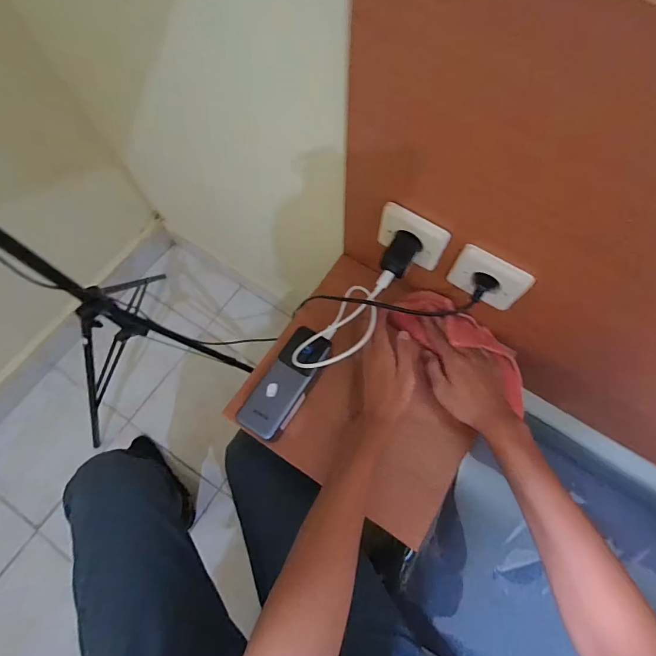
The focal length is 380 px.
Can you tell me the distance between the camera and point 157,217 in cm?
109.2

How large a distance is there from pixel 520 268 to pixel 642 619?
332mm

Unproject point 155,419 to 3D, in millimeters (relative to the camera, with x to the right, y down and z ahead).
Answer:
(-447, 241, 1022)

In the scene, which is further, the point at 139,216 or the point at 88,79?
the point at 139,216

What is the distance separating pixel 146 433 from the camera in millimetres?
991

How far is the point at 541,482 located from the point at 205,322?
36.85 inches

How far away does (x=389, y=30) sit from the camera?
0.917 ft

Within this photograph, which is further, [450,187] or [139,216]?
[139,216]

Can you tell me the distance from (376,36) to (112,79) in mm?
782

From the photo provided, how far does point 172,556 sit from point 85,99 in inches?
34.39

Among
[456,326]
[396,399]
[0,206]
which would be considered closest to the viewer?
[396,399]

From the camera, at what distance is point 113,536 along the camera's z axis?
464 mm

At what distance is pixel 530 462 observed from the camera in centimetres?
40.6

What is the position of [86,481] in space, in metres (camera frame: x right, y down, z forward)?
(-0.297, 0.190, 0.487)

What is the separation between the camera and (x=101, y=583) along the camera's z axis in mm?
441

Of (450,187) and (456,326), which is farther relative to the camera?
(456,326)

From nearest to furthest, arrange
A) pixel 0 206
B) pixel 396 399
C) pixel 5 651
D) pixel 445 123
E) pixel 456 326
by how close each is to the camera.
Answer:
pixel 445 123, pixel 396 399, pixel 456 326, pixel 0 206, pixel 5 651

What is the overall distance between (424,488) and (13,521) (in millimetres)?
1003

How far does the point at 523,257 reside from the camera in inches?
15.10

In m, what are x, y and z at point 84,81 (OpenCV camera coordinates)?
(-0.486, -0.496, 0.781)

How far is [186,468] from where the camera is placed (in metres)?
0.998

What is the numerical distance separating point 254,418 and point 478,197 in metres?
0.344

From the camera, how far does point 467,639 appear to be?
2.683 feet
